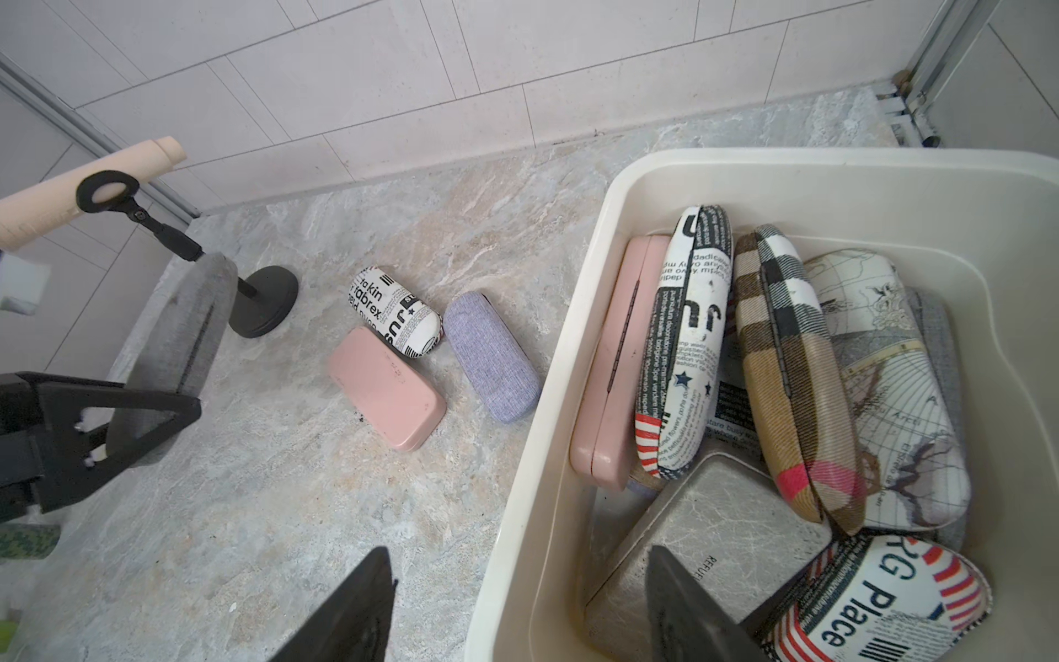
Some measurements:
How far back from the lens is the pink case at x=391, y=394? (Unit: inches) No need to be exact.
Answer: 16 in
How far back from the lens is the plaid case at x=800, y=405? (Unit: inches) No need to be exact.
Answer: 7 in
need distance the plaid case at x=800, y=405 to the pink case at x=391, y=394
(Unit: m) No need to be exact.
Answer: 0.36 m
